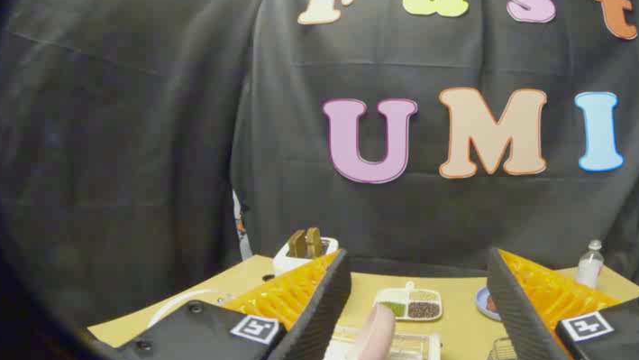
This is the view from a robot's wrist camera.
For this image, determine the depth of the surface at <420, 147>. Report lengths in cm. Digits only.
89.4
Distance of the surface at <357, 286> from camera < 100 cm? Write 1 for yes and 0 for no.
1
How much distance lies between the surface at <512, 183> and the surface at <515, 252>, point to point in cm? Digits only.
27.2
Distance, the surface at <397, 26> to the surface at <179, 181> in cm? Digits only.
90.3
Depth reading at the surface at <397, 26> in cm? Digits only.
86.8
